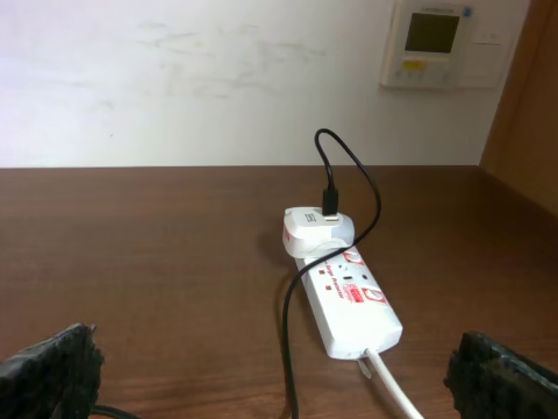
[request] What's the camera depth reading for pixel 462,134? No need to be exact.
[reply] 27 inches.
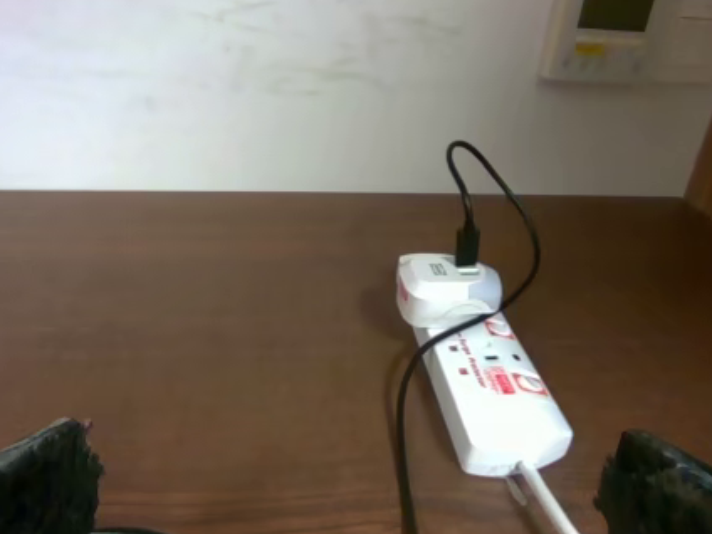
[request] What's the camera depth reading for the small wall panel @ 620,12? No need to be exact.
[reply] 22 inches.
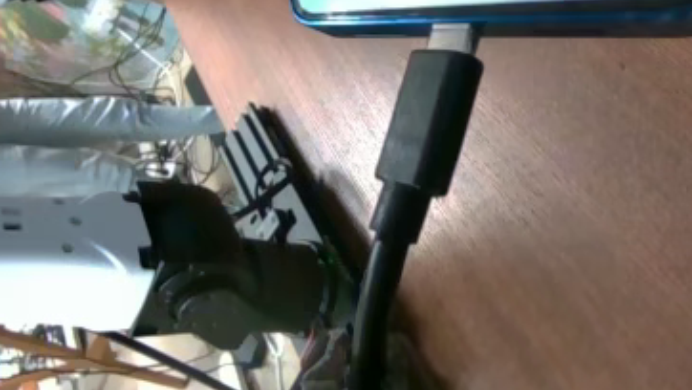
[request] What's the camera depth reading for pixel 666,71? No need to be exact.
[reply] 13 inches.
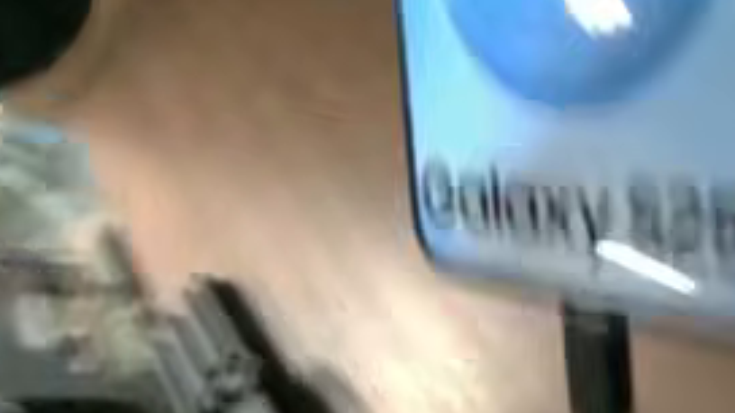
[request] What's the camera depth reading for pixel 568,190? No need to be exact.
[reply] 5 inches.
